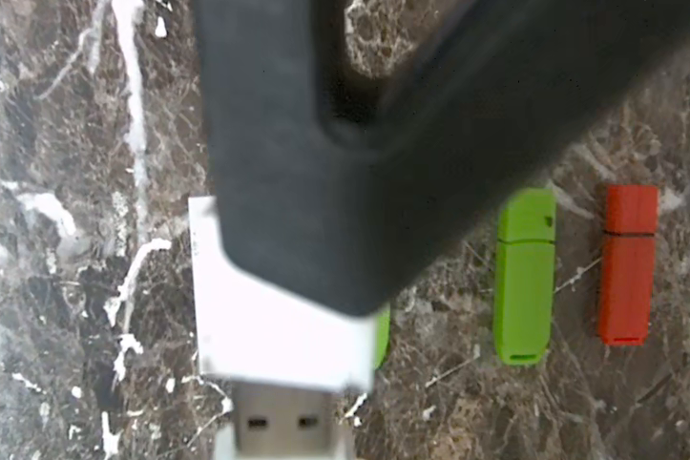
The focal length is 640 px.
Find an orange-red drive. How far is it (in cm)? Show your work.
Position in the image: (631, 216)
Edges: (620, 344), (634, 185)
Apparent span = sqrt((634 - 620)**2 + (344 - 185)**2) = 160 px
True span ~ 5.5 cm
Distance from the camera = focal length * true span / apparent span = 640 * 5.5 / 160 = 22.0 cm
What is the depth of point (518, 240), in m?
0.23
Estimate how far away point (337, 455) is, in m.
0.08
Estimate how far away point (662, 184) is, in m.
0.24
